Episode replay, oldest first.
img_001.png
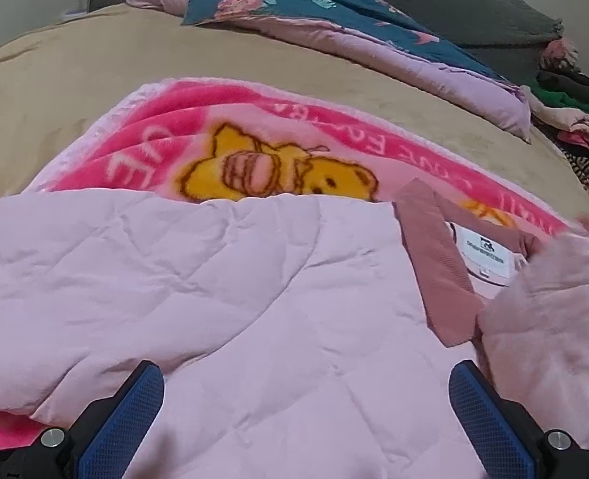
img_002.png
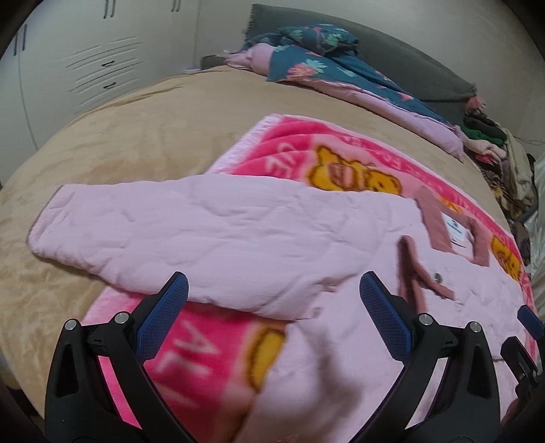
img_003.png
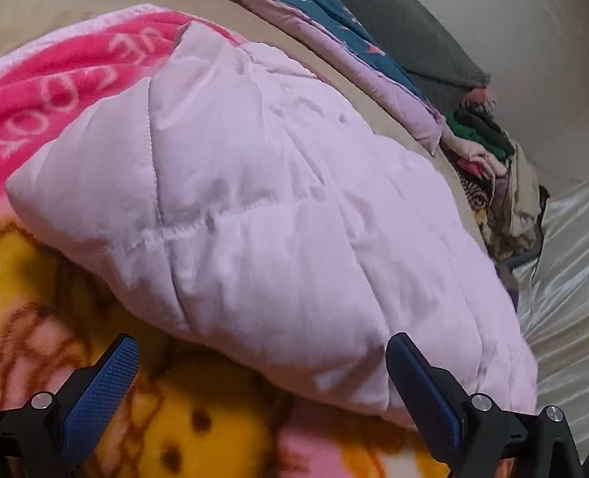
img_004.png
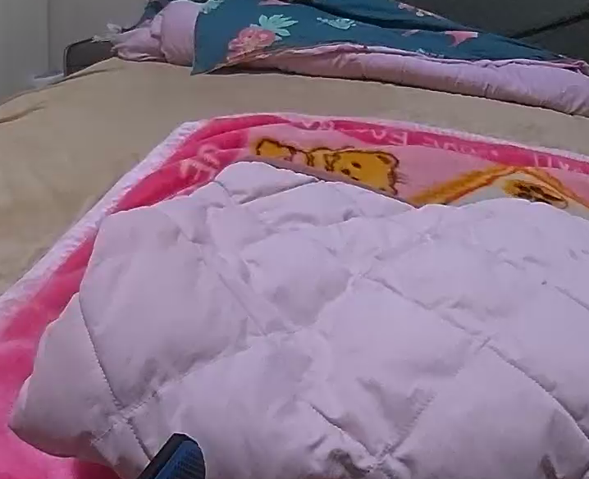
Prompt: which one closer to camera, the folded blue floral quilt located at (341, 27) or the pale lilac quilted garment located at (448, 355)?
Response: The pale lilac quilted garment is in front.

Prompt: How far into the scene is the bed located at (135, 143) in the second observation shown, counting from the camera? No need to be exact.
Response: Its depth is about 382 millimetres.

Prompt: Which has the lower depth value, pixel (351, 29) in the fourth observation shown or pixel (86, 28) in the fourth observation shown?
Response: It looks like pixel (351, 29) in the fourth observation shown is nearer.

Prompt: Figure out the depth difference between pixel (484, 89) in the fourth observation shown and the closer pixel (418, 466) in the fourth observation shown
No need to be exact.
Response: It's 1064 millimetres farther away.

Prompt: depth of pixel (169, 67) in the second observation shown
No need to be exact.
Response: Depth: 1610 millimetres.

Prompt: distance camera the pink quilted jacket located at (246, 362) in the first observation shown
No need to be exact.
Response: Somewhere near 183 millimetres.

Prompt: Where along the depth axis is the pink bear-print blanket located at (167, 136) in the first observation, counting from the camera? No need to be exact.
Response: 365 millimetres or so.

